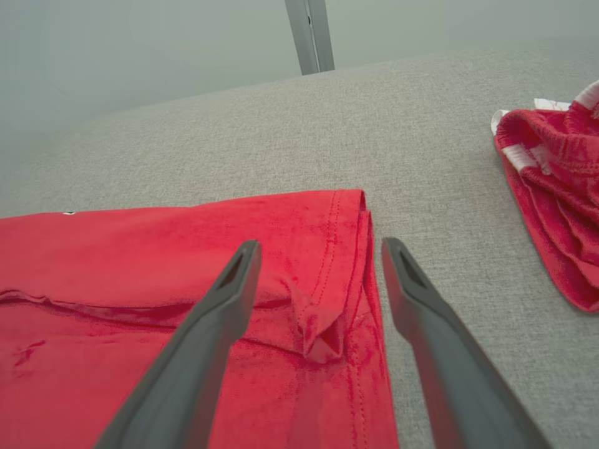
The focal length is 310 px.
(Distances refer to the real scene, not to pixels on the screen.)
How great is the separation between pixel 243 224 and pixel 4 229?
0.685ft

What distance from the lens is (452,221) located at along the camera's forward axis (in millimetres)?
180

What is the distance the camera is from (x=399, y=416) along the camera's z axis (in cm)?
13.0

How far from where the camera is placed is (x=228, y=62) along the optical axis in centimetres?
66.5

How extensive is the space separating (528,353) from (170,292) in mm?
176

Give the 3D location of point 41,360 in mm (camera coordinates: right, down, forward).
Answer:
(-149, 79, 175)

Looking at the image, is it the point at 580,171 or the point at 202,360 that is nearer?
the point at 202,360

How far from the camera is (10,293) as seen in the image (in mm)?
200

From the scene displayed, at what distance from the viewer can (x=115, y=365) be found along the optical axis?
16.2 cm

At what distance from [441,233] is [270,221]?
0.103 meters

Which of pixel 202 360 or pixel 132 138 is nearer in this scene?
pixel 202 360

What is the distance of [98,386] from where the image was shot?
160 millimetres

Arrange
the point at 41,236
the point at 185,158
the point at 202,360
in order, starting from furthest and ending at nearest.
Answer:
the point at 185,158 → the point at 41,236 → the point at 202,360

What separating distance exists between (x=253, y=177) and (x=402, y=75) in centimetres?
20.4

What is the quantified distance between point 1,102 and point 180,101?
743mm

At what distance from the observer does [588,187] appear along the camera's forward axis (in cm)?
13.3

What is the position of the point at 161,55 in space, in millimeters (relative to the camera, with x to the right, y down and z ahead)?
(-302, -370, 668)

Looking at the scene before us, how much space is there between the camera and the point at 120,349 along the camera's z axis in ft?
0.542

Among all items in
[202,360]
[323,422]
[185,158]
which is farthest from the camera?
[185,158]

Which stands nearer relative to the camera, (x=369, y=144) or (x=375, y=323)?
(x=375, y=323)

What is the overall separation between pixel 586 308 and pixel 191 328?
0.165m

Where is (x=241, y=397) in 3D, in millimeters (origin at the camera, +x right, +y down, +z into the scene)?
(-26, 79, 140)

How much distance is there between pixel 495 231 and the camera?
170 mm
